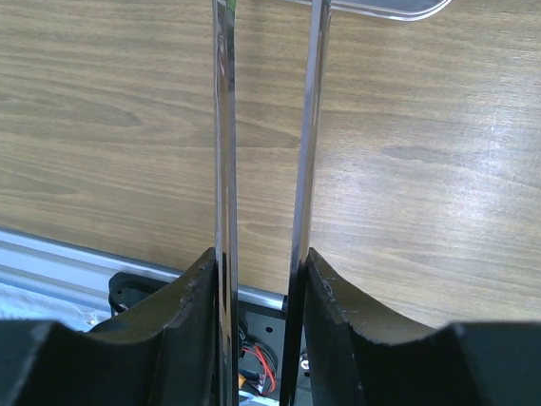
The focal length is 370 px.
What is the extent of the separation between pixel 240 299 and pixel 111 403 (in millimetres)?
271

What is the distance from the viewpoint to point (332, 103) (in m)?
0.24

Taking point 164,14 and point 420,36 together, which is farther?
point 164,14

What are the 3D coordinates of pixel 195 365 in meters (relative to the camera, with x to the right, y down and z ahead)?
(-0.019, 0.040, 0.091)

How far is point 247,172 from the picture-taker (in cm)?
27.1

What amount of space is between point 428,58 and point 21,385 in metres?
0.24

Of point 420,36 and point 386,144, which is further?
point 386,144

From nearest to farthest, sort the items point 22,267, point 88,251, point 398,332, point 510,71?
point 398,332
point 510,71
point 88,251
point 22,267

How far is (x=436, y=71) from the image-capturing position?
0.727 feet

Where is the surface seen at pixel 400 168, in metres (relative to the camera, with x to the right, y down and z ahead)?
(0.086, -0.023, 0.248)

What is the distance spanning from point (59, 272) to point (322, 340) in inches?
13.18

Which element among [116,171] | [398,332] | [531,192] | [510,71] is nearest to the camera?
[398,332]

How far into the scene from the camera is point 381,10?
0.688 ft

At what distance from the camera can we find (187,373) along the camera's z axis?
8.2 centimetres

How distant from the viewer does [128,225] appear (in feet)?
1.02

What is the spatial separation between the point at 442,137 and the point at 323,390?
0.19m

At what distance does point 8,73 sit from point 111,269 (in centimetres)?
17.6

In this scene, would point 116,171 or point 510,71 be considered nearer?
point 510,71

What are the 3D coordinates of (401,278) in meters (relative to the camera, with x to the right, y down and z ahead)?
(0.099, 0.057, 0.279)

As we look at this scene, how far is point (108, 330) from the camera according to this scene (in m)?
0.07

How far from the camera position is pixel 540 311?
10.51 inches

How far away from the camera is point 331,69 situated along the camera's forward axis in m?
0.23

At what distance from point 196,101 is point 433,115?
0.15 m
